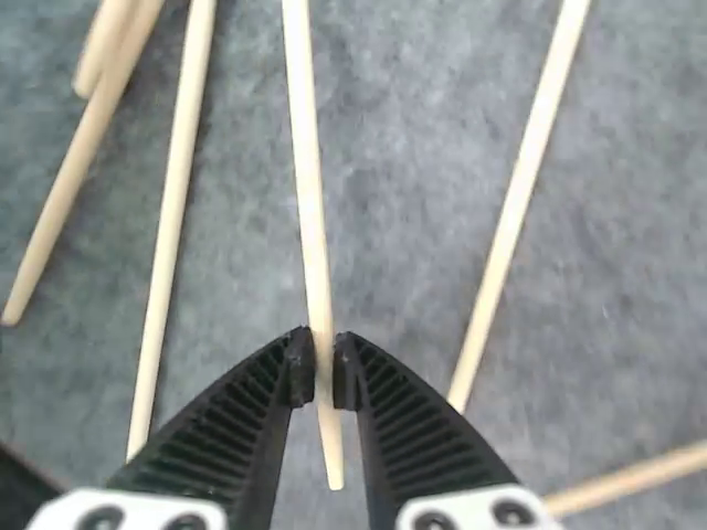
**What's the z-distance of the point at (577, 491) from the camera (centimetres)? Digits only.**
17.2

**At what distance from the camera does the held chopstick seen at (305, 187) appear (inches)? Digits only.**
5.3

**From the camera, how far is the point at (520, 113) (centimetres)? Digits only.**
13.1

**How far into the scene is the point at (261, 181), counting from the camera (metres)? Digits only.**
0.137

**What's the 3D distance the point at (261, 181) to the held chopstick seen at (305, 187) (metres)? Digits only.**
0.013

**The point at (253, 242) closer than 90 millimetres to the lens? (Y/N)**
N.

